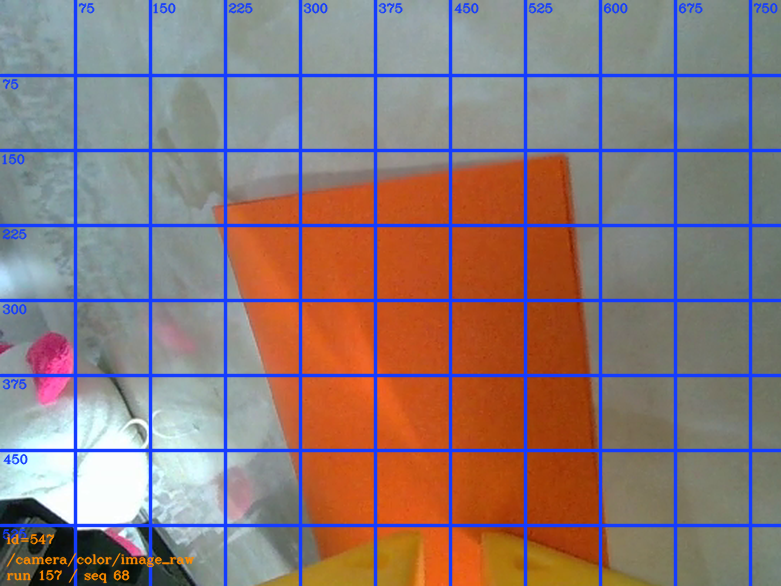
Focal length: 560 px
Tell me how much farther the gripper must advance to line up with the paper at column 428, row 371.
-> 0.4 inches.
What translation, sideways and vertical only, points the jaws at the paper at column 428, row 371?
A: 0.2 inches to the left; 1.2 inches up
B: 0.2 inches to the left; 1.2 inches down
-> A: 0.2 inches to the left; 1.2 inches up
